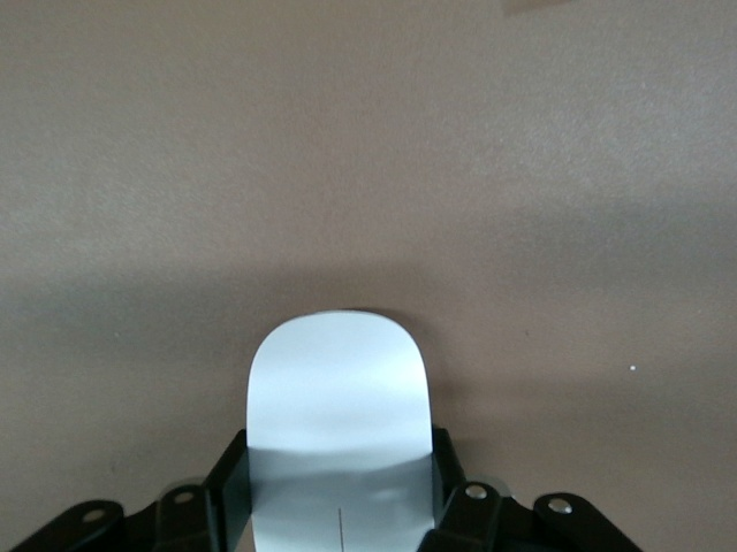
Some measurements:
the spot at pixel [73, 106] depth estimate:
144 millimeters
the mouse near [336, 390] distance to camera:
144 millimeters
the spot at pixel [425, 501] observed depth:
143 millimeters
